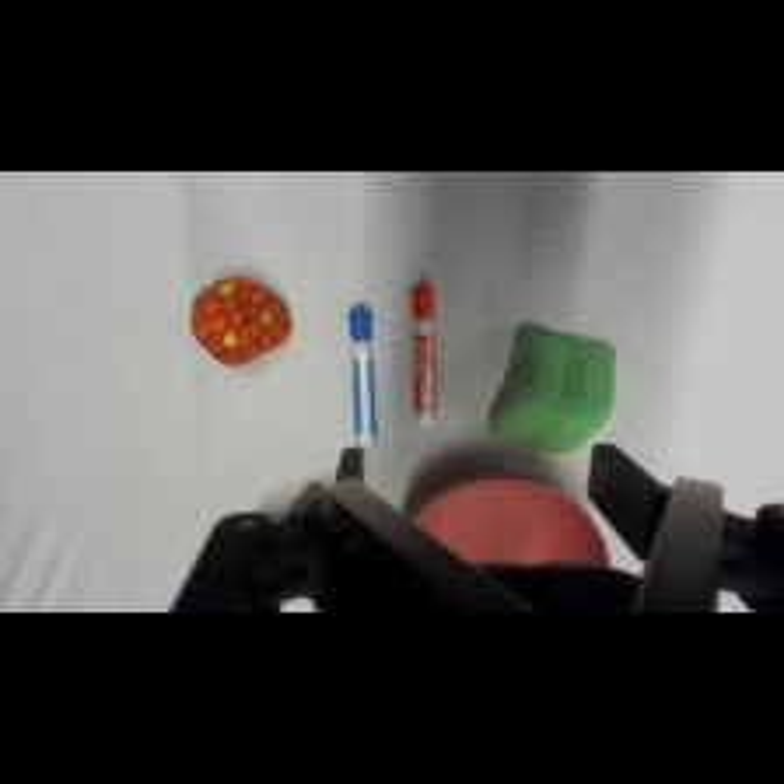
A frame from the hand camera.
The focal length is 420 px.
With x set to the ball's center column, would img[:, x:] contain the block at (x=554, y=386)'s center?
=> yes
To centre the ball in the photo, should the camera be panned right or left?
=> left
